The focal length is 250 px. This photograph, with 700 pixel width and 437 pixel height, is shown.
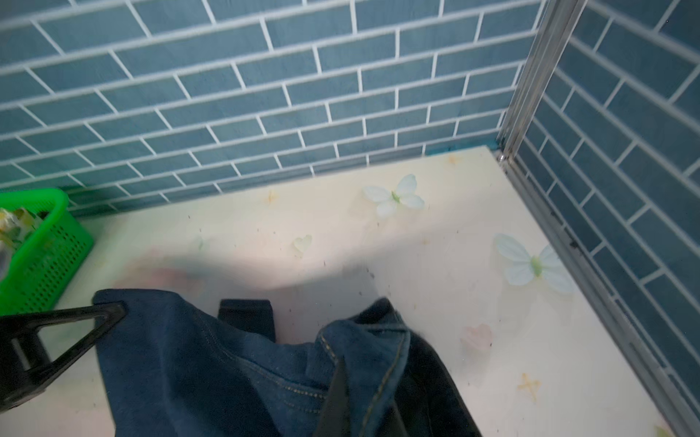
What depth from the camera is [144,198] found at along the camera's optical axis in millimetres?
552

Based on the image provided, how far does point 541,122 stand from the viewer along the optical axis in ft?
1.492

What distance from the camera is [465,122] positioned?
0.501 metres

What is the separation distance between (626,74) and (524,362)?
14.31 inches

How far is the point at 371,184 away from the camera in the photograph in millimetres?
492

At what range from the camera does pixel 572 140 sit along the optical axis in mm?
399

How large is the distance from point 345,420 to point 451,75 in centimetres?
49.7

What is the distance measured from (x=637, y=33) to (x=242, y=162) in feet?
2.026

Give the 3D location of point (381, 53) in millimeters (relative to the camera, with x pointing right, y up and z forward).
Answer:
(46, 253, 388)

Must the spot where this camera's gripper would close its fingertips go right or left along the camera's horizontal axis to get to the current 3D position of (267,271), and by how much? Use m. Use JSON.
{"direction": "left", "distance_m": 0.144}

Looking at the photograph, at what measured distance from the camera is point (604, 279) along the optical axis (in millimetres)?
382

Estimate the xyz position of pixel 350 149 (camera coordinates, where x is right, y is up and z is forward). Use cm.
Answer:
(-0.5, 14.8, 51.8)

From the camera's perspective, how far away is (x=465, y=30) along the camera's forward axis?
0.377 metres

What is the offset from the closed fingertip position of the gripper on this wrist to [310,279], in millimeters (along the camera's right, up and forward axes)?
(-69, -31, 300)

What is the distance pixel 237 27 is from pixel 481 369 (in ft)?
1.745

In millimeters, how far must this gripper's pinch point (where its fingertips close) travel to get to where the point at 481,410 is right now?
278

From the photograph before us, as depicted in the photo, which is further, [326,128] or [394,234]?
[326,128]

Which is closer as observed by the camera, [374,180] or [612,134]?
[612,134]

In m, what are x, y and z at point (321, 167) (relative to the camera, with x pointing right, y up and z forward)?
(-0.069, 0.118, 0.544)

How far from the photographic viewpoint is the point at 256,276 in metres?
0.410

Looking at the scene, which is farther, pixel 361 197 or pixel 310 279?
pixel 361 197

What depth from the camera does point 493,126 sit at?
20.28 inches

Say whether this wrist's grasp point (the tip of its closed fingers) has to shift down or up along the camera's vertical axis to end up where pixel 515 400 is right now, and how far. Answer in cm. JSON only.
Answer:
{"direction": "down", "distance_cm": 13.8}

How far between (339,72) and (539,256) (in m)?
0.413

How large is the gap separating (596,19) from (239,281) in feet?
2.064
